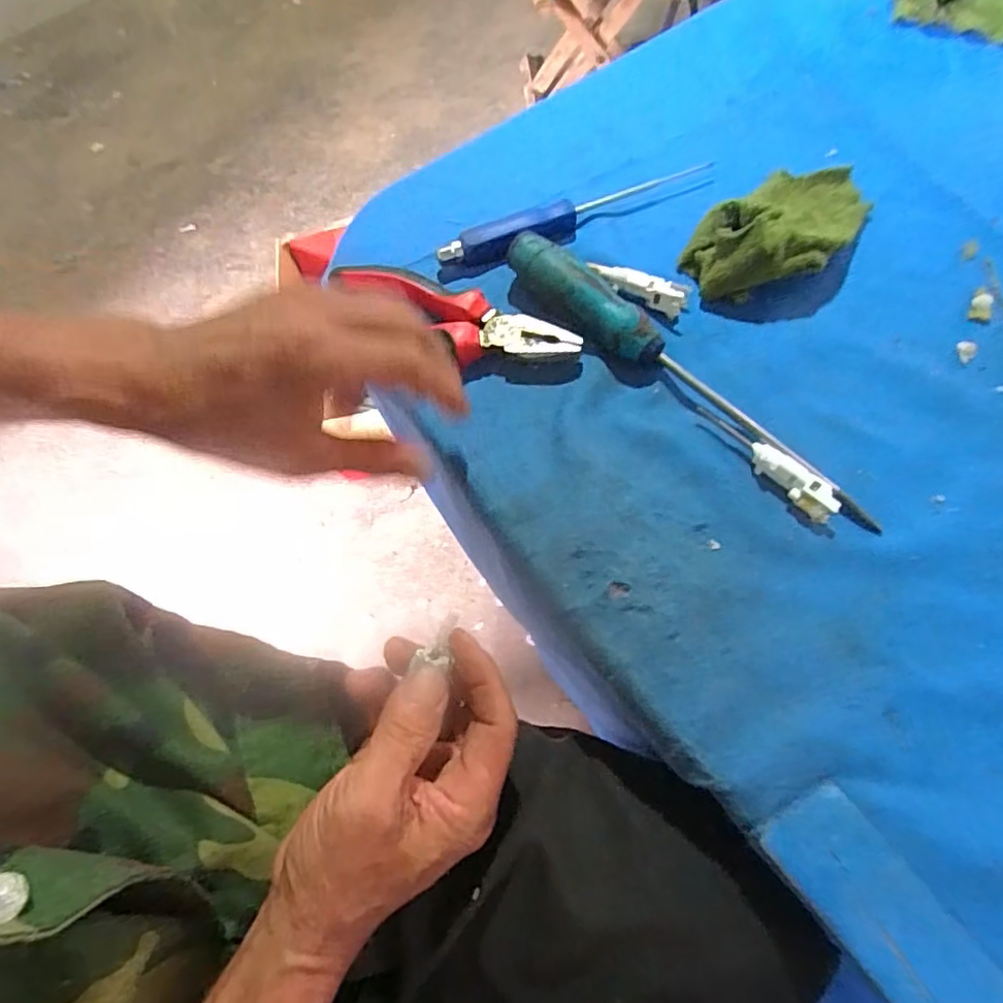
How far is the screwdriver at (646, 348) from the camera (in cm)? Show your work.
Edge pixels: (507, 251), (879, 529)
Physical size across the view ≈ 25.4 cm
Size in pixels = √((879 − 507)² + (529 − 251)²) = 464 px
Focal length ≈ 640 px
Distance from the camera = focal length × physical size ÷ size in pixels = 640 × 25.4 ÷ 464 = 35.0 cm
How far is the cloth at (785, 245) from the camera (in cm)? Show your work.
Edge pixels: (681, 272), (853, 180)
Physical size across the view ≈ 11.8 cm
Size in pixels = √((853 − 681)² + (272 − 180)²) = 195 px
Distance from the camera = focal length × physical size ÷ size in pixels = 640 × 11.8 ÷ 195 = 38.7 cm
